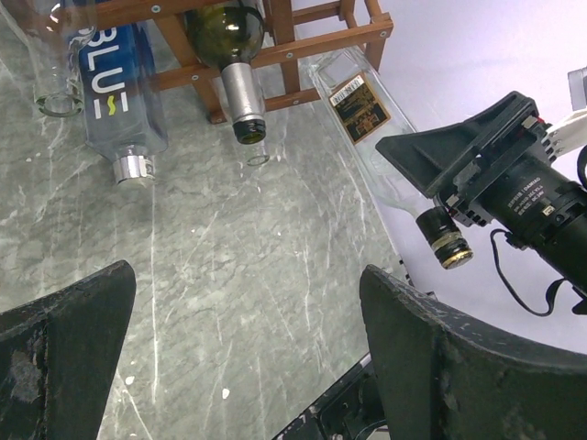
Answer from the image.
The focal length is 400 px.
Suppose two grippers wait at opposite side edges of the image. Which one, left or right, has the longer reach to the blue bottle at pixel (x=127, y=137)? Right.
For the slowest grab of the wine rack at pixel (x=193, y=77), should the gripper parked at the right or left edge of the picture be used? Right.
